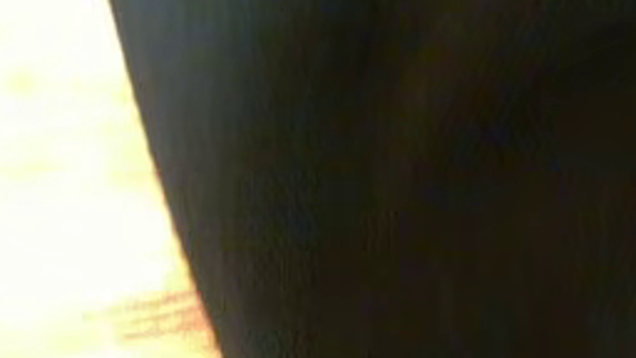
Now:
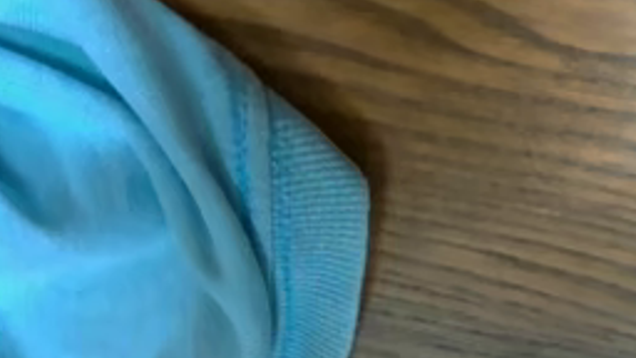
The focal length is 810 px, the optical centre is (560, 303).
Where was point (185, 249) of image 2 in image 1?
out of view
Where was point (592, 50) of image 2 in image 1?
out of view
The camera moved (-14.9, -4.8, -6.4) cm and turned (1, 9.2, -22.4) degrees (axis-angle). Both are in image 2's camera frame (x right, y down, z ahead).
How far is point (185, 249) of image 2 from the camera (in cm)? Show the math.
In image 1: out of view, so can't triangulate
Depth: about 15.8 cm
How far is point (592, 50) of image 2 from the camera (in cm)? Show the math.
In image 1: out of view, so can't triangulate
Depth: about 15.3 cm
